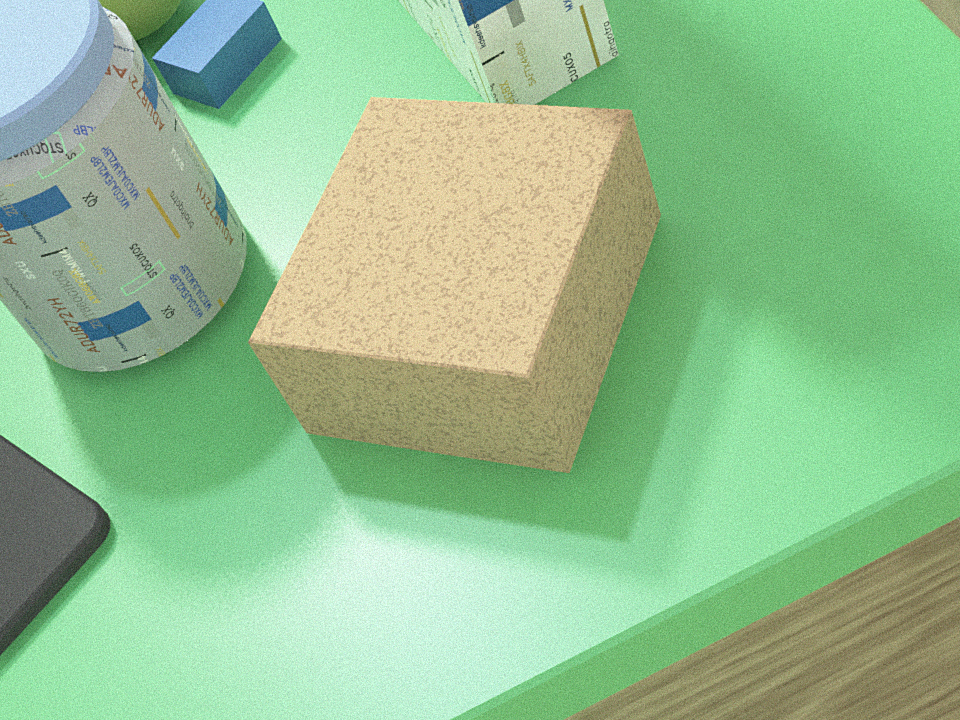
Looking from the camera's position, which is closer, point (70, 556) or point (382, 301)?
point (382, 301)

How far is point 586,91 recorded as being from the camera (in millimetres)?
597

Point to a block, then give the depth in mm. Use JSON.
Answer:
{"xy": [217, 50], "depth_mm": 641}

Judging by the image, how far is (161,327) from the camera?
558 mm

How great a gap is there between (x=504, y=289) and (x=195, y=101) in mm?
239

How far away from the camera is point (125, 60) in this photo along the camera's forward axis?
513 millimetres

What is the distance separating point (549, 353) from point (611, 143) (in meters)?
0.08

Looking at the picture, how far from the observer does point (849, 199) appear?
53.0cm

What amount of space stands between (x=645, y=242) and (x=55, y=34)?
0.20m

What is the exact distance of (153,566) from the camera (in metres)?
0.52

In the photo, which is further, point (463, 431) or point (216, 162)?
point (216, 162)

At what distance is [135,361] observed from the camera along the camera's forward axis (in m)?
0.57

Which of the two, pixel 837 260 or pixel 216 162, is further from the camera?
pixel 216 162

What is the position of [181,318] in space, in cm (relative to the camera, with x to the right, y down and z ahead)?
(-10.7, -1.5, 56.1)

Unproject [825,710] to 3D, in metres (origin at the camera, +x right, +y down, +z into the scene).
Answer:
(0.283, 0.287, 1.285)

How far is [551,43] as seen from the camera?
58.4cm

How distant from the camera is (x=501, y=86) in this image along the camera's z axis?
0.59 metres

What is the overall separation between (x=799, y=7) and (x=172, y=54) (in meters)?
0.25
